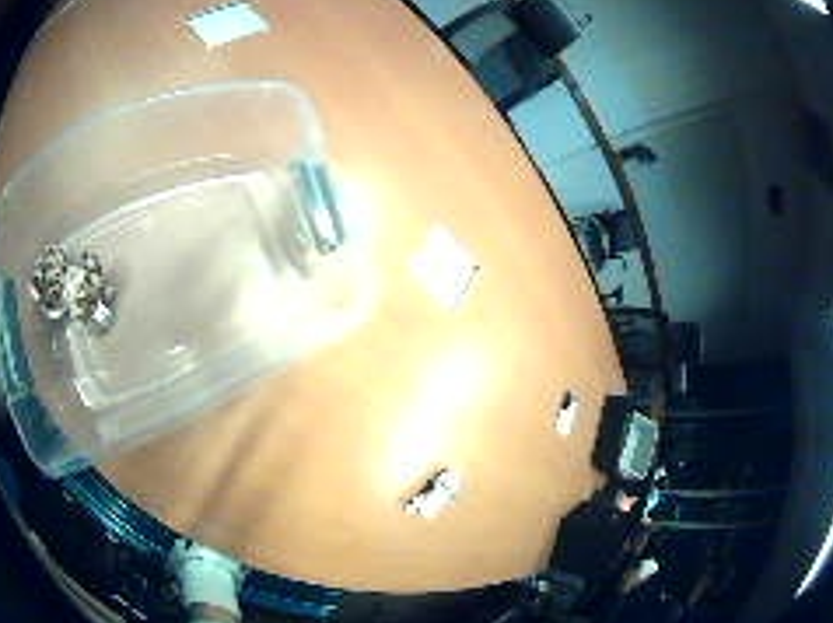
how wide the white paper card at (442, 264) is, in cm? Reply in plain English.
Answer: 15.3 centimetres
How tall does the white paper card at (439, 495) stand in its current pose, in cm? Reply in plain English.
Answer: Its top is 4.4 centimetres up.
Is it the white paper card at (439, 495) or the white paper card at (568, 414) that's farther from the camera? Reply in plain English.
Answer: the white paper card at (568, 414)
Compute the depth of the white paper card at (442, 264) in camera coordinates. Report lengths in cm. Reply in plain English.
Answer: Looks like 59.0 centimetres.
